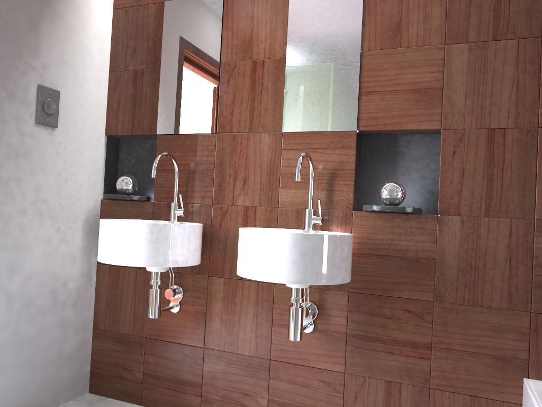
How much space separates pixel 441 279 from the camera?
5.65ft

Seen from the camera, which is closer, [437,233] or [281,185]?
[437,233]

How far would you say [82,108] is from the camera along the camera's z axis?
219 cm

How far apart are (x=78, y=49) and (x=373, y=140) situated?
140cm

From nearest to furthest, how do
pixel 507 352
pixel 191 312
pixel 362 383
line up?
pixel 507 352 < pixel 362 383 < pixel 191 312

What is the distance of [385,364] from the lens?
1783 mm

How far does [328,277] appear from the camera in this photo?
1.54m

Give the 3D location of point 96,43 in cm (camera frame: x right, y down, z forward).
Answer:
(-84, -77, 226)

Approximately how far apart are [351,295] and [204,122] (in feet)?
3.26

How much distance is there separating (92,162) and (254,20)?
102 centimetres

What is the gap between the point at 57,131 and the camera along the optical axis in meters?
2.06

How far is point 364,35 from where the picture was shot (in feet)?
6.13

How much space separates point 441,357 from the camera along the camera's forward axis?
1.71 metres

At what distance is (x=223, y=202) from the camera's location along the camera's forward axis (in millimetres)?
2071

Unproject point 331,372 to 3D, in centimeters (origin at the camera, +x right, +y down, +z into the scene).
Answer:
(24, 67, 186)

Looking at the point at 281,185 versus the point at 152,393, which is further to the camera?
the point at 152,393

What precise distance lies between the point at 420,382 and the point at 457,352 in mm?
178

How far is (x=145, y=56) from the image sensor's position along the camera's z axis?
226cm

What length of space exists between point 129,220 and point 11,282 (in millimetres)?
519

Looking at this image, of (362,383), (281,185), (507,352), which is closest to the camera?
(507,352)

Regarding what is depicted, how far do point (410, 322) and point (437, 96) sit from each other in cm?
85

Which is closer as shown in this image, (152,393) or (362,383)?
(362,383)

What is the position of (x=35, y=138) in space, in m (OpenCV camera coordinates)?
(-0.98, -0.27, 1.96)
